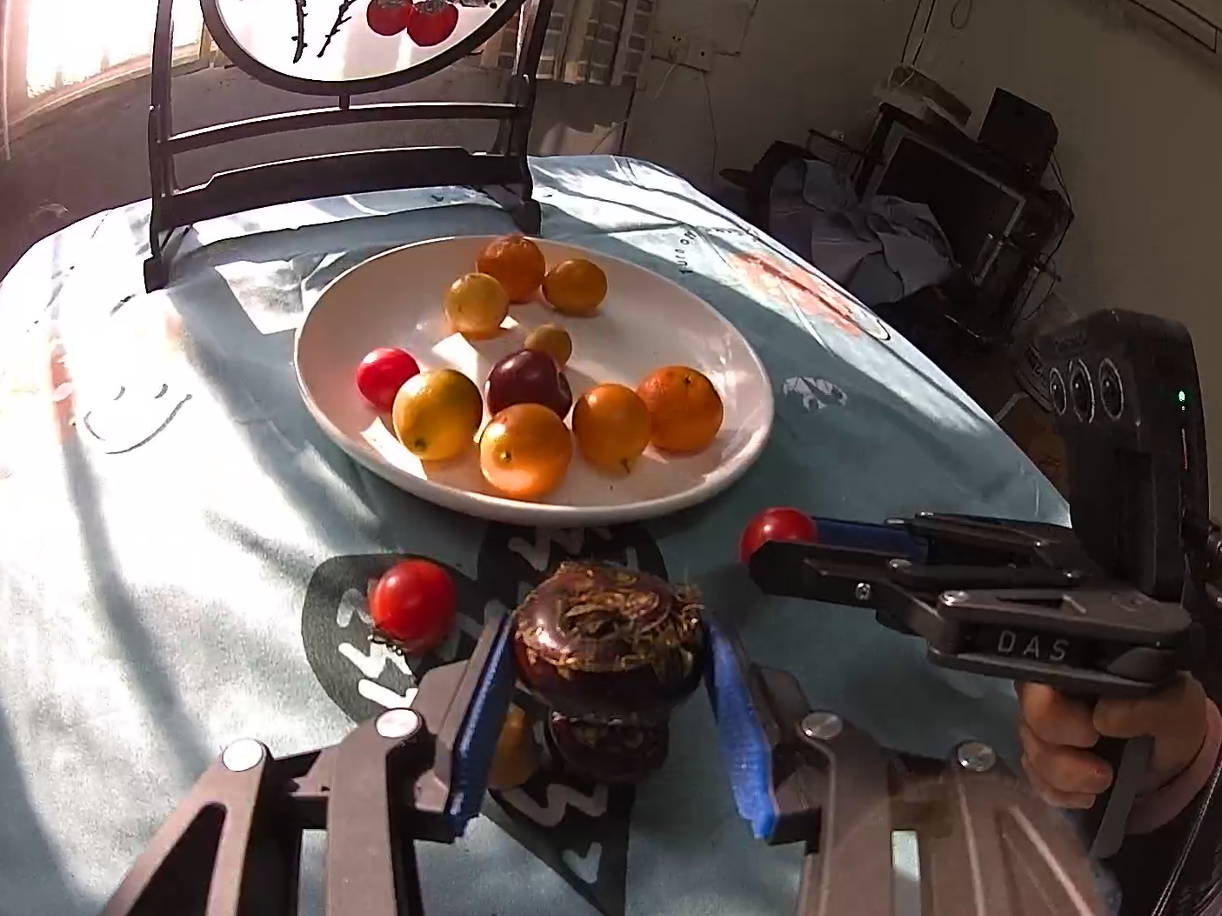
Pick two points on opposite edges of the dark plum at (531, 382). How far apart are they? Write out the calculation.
Physical size ≈ 3.6 cm
Edges: (487, 381), (567, 383)
Size in the image = √((567 − 487)² + (383 − 381)²) = 80 px
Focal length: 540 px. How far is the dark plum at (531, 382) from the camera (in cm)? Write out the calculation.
Depth = focal length × physical size / size in the image = 540 × 3.6 / 80 = 24.3 cm
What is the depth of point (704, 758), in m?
0.17
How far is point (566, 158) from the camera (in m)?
0.64
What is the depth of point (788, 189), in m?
1.05
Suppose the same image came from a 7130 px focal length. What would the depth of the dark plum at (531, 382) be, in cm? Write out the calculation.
Depth = focal length × physical size / size in the image = 7130 × 3.6 / 80 = 320.9 cm
